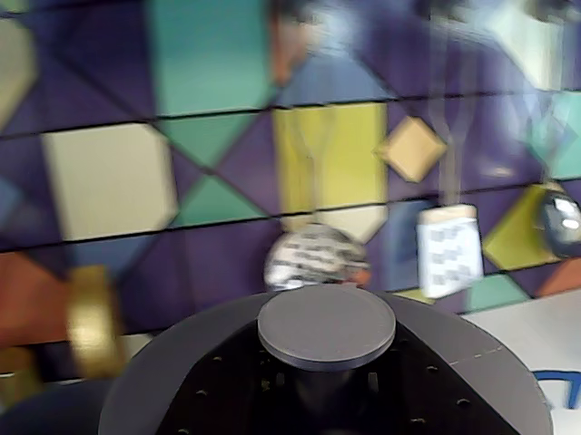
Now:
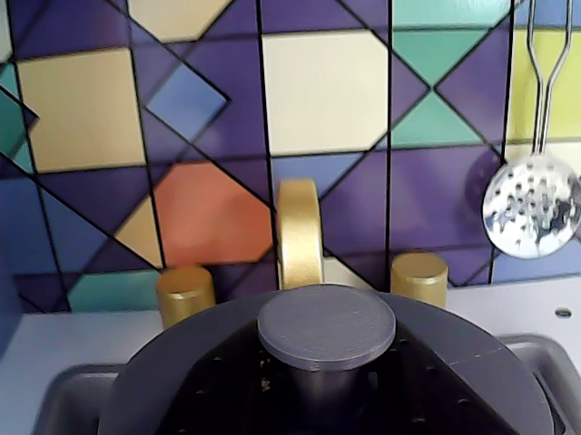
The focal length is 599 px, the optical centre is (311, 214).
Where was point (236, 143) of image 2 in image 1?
[37, 232]
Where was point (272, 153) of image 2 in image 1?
[72, 239]
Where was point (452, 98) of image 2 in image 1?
[233, 178]
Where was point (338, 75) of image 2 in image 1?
[125, 166]
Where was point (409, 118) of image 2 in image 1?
[195, 199]
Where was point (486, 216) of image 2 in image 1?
[269, 283]
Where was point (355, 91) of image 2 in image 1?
[142, 178]
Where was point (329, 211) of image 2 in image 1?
[133, 290]
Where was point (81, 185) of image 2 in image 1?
out of view
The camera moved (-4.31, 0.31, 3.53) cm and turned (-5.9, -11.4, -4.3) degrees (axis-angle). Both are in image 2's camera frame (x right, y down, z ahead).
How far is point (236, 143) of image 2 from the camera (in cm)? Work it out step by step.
Match in image 1: (37, 232)
Lens distortion: too large to triangulate
Depth by eye ≈ 28.7 cm
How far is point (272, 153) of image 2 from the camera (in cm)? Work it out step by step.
Match in image 1: (72, 239)
Lens distortion: too large to triangulate
Depth by eye ≈ 29.0 cm
